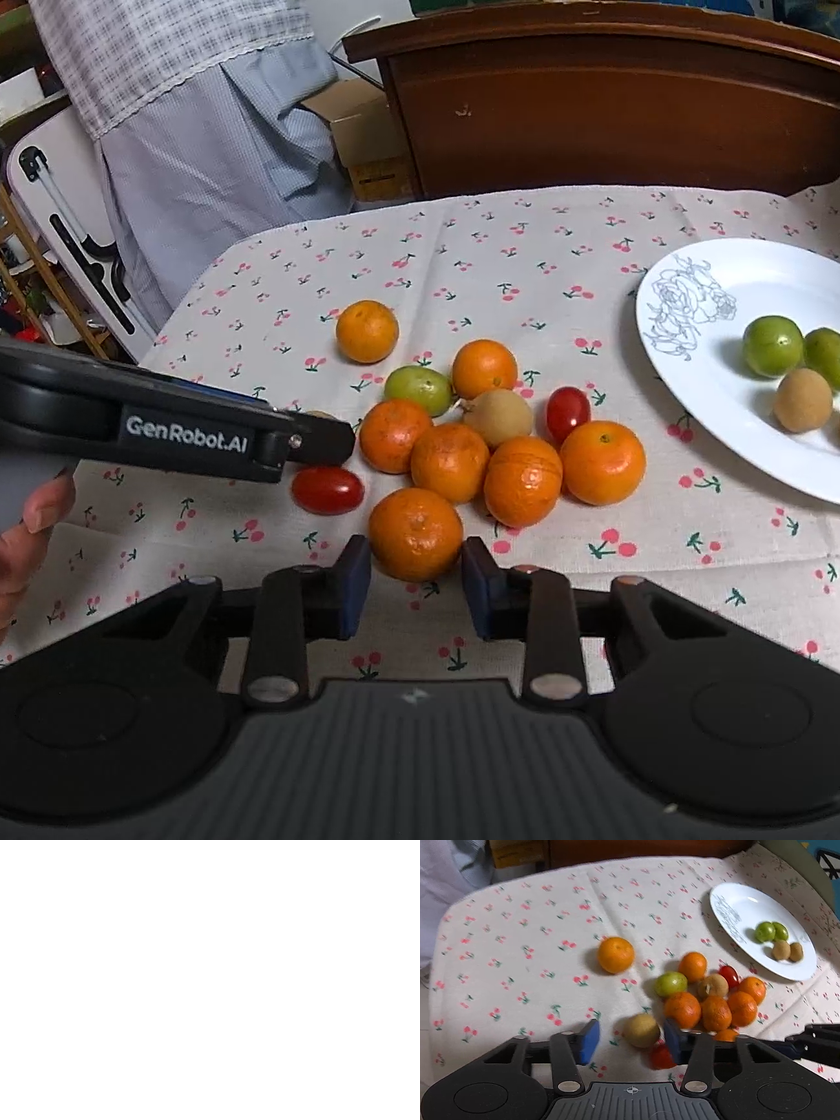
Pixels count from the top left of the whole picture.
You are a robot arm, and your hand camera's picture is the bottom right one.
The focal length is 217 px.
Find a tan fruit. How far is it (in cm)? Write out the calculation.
Pixel: (642, 1030)
Endpoints: (625, 1040), (658, 1024)
Apparent size = √((658 - 625)² + (1040 - 1024)²) = 37 px
Physical size ≈ 2.8 cm
Depth = focal length × physical size / apparent size = 217 × 2.8 / 37 = 16.4 cm
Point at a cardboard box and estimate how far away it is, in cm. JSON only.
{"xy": [514, 843], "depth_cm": 38.2}
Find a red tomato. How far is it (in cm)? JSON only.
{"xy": [661, 1056], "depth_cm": 15.1}
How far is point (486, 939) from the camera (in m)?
0.204
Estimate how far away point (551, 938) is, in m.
0.219
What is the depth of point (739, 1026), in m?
0.182
